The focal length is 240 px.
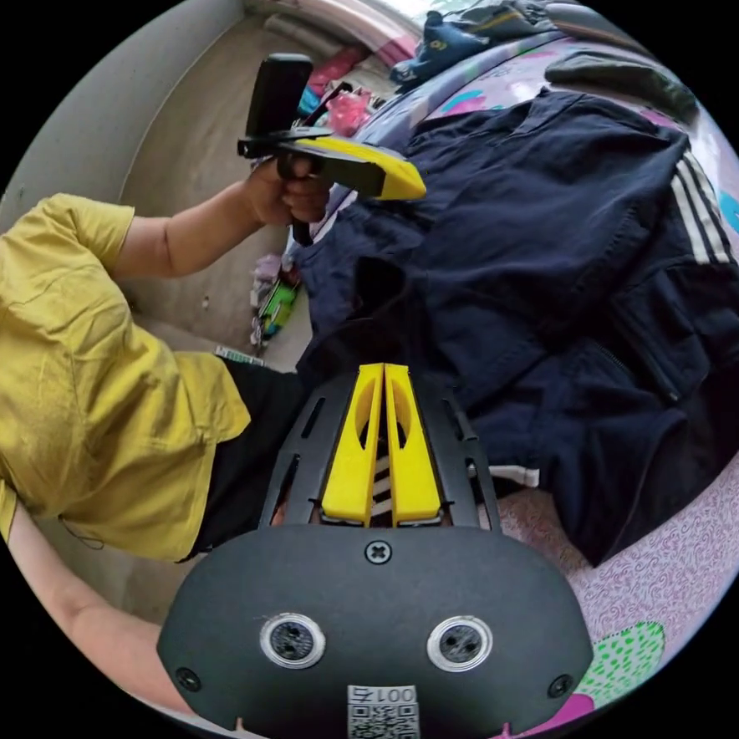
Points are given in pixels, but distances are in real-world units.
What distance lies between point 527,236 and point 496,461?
0.201 m

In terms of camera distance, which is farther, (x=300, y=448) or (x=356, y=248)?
(x=356, y=248)

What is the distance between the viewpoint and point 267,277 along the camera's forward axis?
284.7 cm

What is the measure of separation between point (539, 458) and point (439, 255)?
0.782 feet

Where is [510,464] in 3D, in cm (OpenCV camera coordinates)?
(8.9, 6.0, 12.7)

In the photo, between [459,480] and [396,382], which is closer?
[459,480]

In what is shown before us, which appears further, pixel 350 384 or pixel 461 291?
pixel 461 291

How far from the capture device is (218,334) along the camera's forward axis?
3331mm

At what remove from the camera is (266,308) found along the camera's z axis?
298.5 centimetres

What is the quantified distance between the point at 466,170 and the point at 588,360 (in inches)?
13.73

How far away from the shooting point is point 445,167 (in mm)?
316

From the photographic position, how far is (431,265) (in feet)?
0.860

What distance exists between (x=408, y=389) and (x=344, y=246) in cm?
48.6

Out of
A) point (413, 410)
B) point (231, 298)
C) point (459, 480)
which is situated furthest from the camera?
point (231, 298)

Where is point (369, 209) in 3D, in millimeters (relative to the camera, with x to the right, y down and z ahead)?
(-4, -366, 471)

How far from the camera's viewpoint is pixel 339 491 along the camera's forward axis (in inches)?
2.49

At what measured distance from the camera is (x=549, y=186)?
0.532 ft

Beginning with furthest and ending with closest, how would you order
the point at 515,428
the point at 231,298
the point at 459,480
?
the point at 231,298
the point at 515,428
the point at 459,480

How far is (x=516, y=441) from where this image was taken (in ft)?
0.432

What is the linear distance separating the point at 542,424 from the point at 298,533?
0.490 ft

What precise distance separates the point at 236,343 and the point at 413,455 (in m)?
4.104

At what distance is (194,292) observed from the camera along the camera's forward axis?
109.26 inches

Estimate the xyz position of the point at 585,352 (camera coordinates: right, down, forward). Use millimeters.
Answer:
(154, -12, 125)
